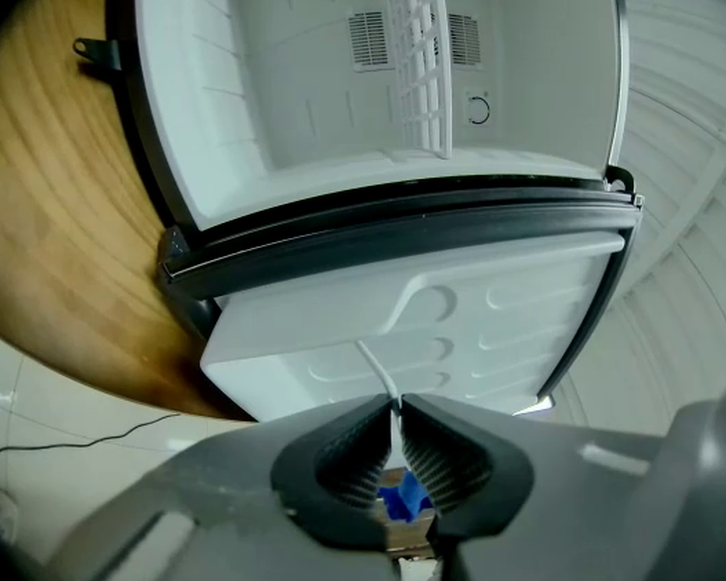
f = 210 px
how far is the spot at 429,249 from the spot at 288,331 in real life 97 mm
Give me the depth of the spot at 289,112. 255 mm
What is the distance between the spot at 285,201 and the spot at 510,362, measured point to point? 291 mm
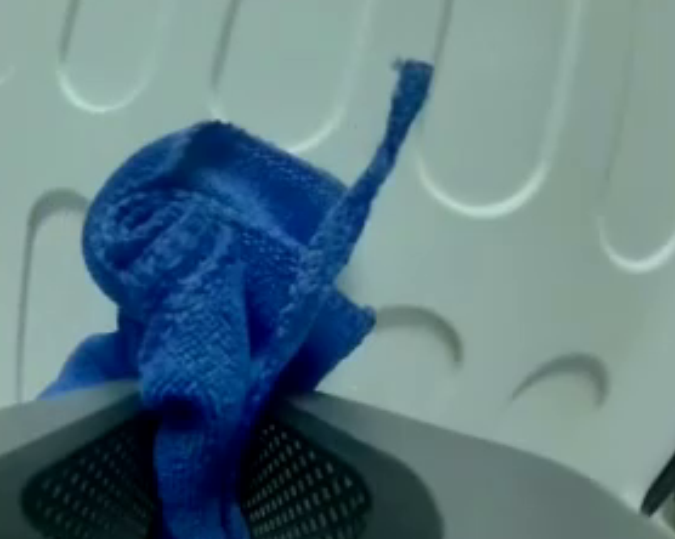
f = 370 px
how far is the spot at 163,472 from the blue cloth at 214,292 in real life 41 mm
Give me the depth of the blue cloth at 214,292. 68 mm
What is the distance between the spot at 472,328 and the spot at 180,348, measured point to point? 85 mm
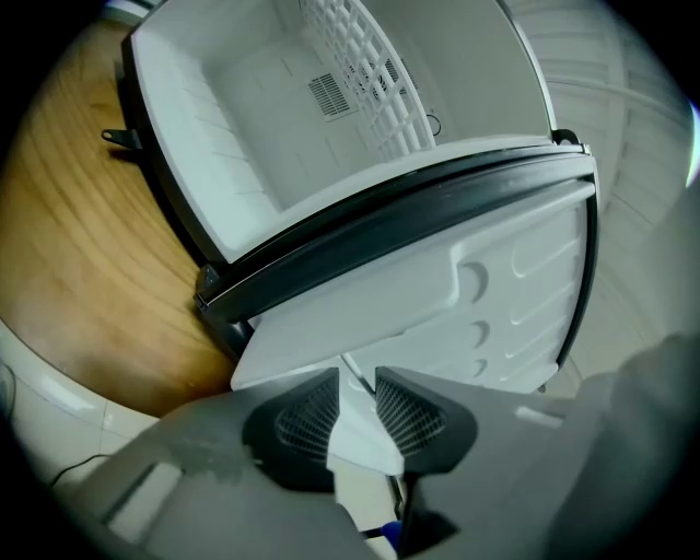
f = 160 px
how far is the door at 438,294 from the spot at 265,304 in real life 105 mm
Give me the depth of the door at 438,294. 59 mm
What is the distance between the spot at 374,152 and the spot at 226,318, measured point to point? 345 mm
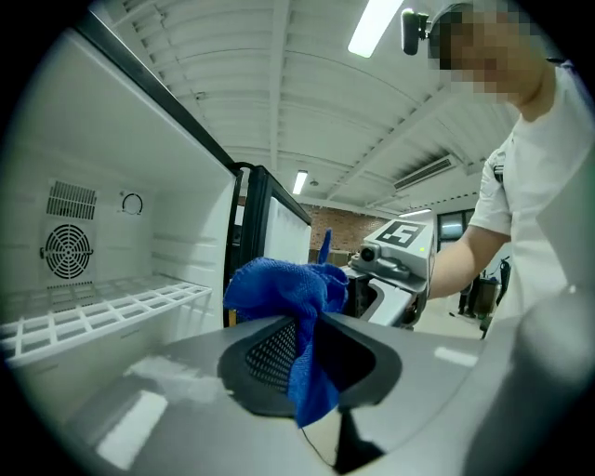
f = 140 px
how far is the spot at 238,129 from the spot at 423,157 in real life 3240 mm
Give me the depth of the spot at 253,123. 1718 mm
What is the distance between the spot at 250,124 and the spot at 174,198, measured point to point? 2378 mm
